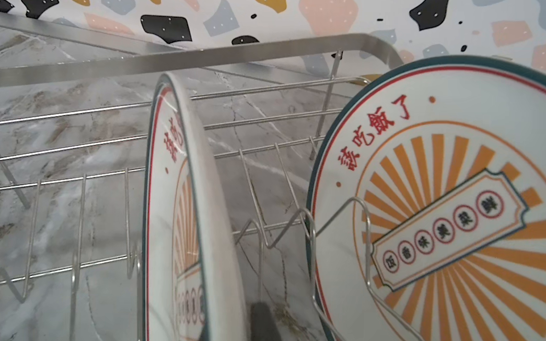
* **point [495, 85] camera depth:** 6.0 inches
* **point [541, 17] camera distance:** 12.7 inches
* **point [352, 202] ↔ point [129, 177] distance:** 6.9 inches
